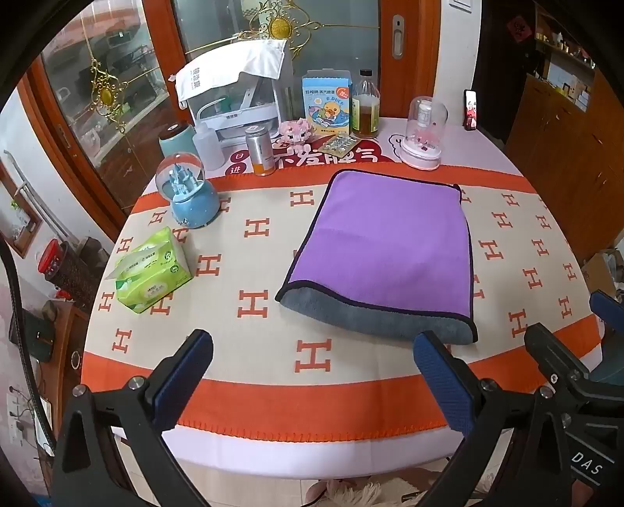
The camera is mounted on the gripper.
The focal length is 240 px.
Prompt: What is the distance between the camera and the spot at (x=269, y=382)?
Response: 11.1 in

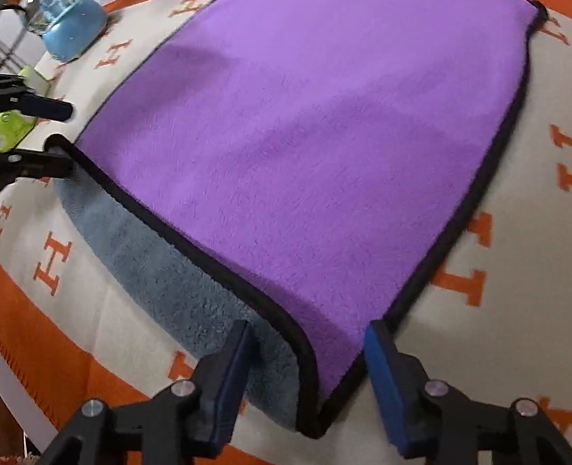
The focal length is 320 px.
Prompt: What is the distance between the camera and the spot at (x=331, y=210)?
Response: 5.7 in

